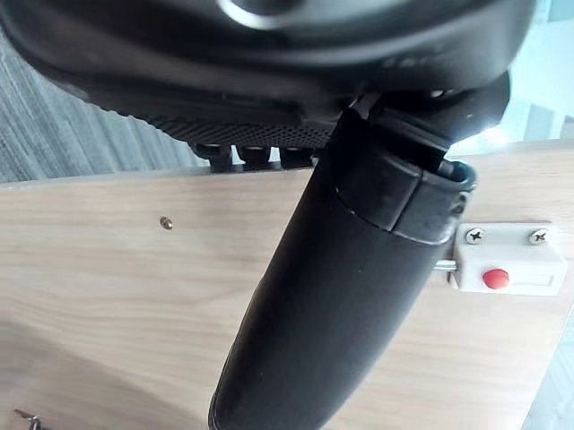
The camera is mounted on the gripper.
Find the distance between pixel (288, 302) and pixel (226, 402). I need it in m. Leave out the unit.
0.043
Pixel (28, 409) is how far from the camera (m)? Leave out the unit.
0.468
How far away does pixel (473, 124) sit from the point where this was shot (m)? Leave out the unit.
0.059
